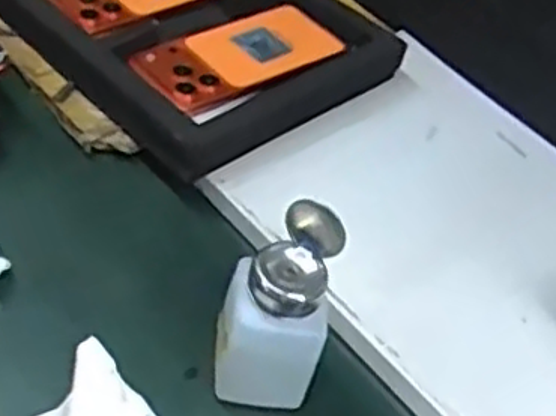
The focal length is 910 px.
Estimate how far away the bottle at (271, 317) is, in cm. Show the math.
Opposite edges: (300, 198), (259, 408)
Physical size ≈ 11.7 cm
Size in pixels = √((300 − 259)² + (408 − 198)²) = 214 px
Depth = focal length × physical size ÷ size in pixels = 910 × 11.7 ÷ 214 = 49.8 cm
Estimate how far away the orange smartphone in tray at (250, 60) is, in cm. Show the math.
Opposite edges: (152, 88), (317, 22)
Physical size ≈ 13.5 cm
Size in pixels = √((317 − 152)² + (88 − 22)²) = 178 px
Depth = focal length × physical size ÷ size in pixels = 910 × 13.5 ÷ 178 = 69.0 cm
